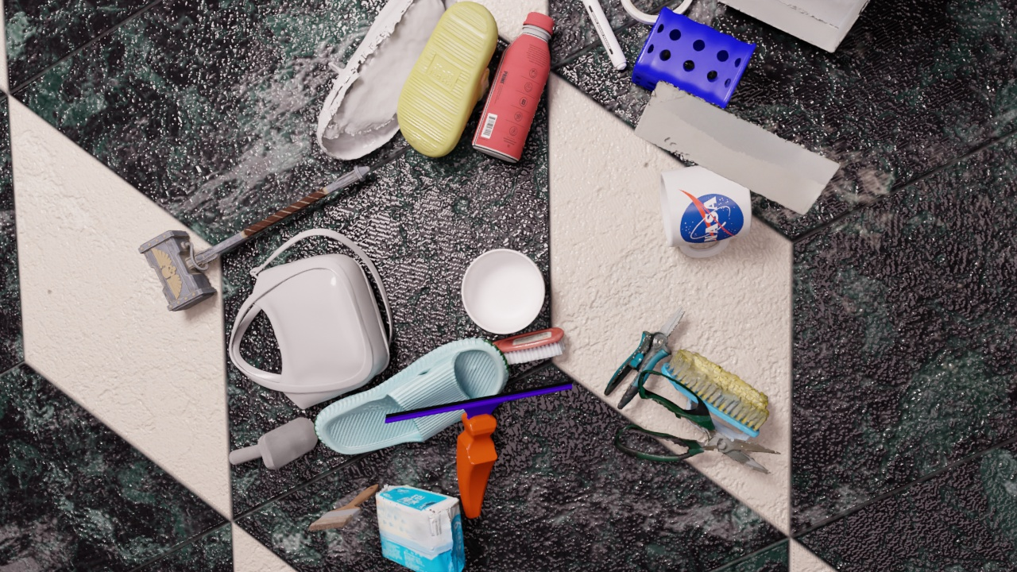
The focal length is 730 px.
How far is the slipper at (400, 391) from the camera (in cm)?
91.9
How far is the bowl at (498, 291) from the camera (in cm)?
91.8
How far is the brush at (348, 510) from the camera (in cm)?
91.3
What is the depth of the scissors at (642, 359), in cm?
91.5
